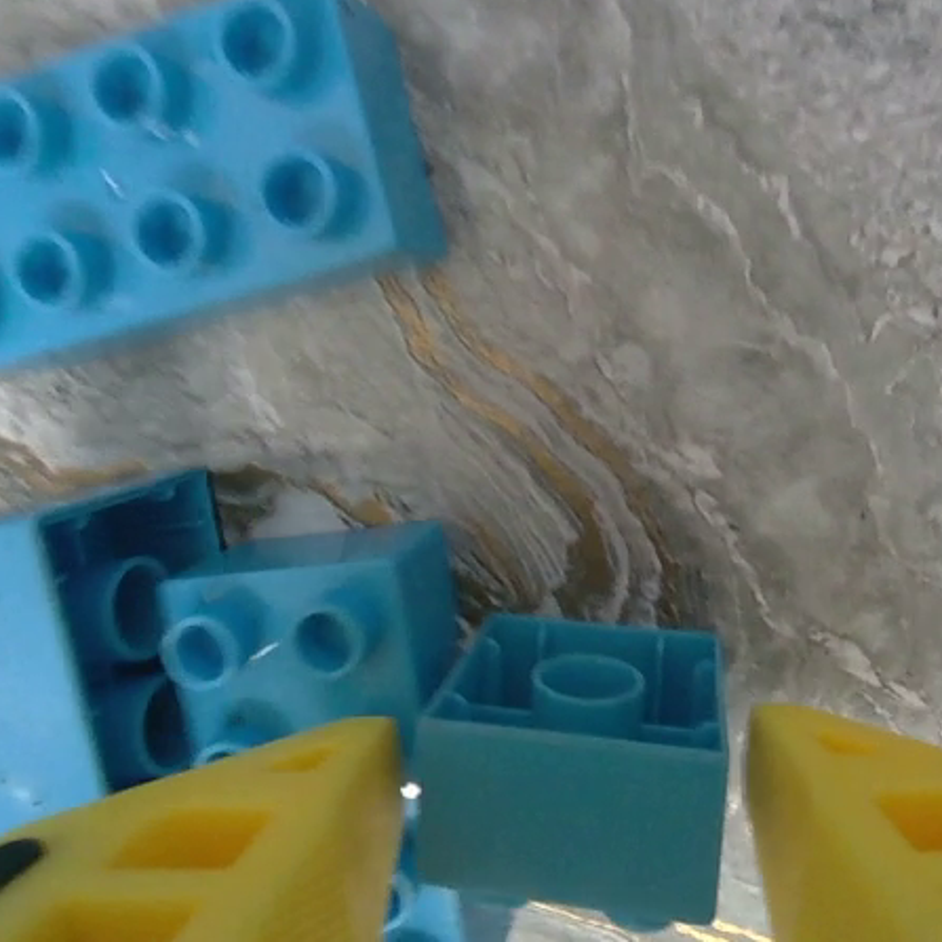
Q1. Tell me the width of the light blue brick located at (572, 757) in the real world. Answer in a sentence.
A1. To grasp the light blue brick located at (572, 757), the gripper must open about 3.1cm.

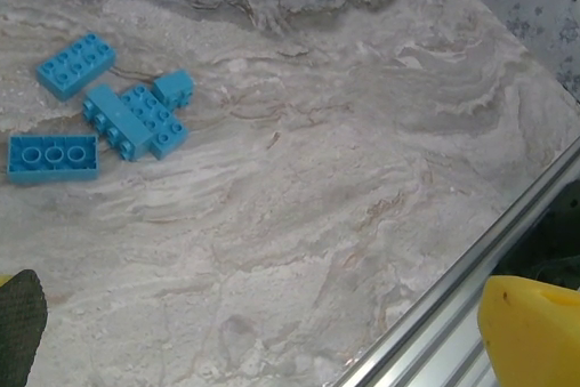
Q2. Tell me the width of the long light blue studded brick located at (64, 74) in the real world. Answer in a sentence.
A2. To grasp the long light blue studded brick located at (64, 74), the gripper must open about 3.4cm.

